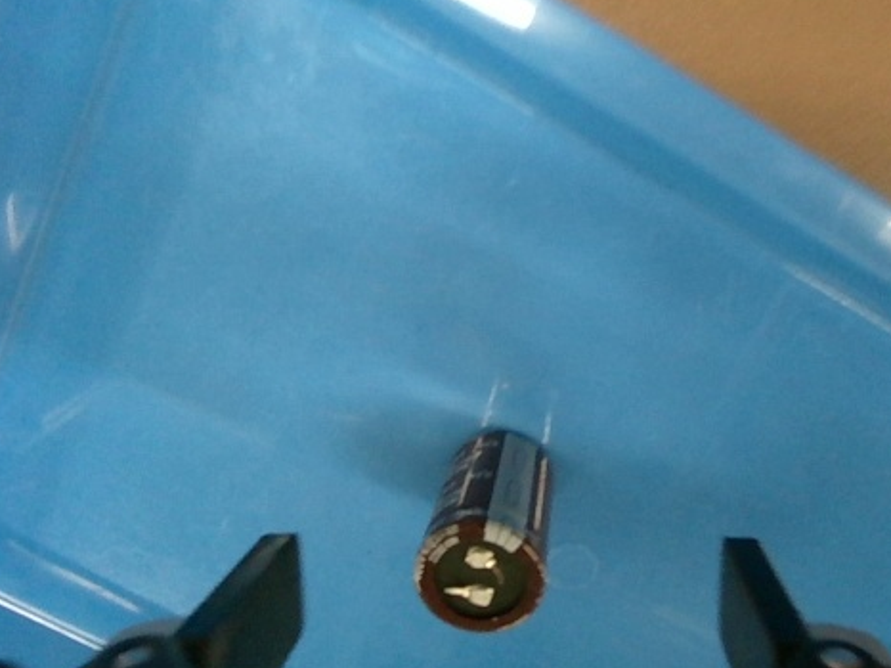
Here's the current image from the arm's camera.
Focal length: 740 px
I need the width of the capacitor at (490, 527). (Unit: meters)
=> The capacitor at (490, 527): about 0.028 m.
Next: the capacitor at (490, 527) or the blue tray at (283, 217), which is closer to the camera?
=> The capacitor is in front.
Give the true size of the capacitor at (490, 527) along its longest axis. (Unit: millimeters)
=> Best guess, 54 mm.
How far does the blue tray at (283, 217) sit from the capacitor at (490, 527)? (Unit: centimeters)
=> Approximately 9.6 cm.
